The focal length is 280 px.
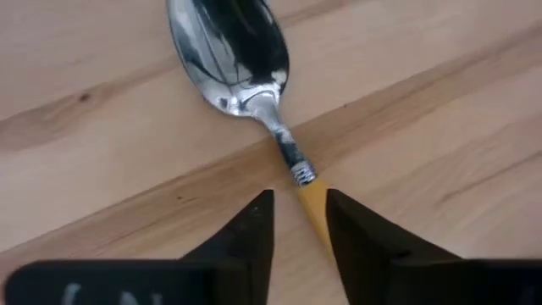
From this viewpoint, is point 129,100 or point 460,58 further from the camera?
point 460,58

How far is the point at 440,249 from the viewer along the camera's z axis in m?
0.062

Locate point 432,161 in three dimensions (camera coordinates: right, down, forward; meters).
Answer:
(0.083, 0.003, 0.143)

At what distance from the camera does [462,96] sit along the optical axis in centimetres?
13.9

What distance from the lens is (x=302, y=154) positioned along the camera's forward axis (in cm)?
12.4

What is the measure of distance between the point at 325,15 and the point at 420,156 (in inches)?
3.31

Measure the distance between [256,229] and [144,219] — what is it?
2.85 inches

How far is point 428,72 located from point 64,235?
181 millimetres

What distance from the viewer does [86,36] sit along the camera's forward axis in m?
0.102

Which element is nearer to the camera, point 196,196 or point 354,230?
point 354,230

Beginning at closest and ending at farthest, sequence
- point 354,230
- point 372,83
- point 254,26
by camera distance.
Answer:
point 354,230 → point 254,26 → point 372,83

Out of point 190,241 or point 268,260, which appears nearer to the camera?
point 268,260

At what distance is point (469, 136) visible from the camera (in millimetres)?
145

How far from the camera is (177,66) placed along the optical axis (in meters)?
0.111

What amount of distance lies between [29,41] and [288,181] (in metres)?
0.114

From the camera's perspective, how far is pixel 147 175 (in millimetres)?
116

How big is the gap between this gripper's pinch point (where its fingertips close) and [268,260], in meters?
0.032

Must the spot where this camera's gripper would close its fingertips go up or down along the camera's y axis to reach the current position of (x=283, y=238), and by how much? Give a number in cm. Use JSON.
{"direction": "down", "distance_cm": 2.2}

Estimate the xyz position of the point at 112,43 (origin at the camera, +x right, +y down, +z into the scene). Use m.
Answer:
(-0.062, -0.043, 0.105)

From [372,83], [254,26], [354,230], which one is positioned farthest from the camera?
[372,83]

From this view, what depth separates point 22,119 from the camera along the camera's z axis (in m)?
0.103

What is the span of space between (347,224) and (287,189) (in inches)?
2.15

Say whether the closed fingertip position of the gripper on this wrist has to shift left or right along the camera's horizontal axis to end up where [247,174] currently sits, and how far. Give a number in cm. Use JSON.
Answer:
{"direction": "left", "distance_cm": 2.2}

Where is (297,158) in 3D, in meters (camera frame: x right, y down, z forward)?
(0.011, 0.001, 0.122)

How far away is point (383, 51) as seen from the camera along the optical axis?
12.7 cm

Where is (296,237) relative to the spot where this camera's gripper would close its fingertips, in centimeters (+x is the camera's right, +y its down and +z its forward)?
(0.1, 2.2, 2.6)

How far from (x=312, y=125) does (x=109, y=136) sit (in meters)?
0.086
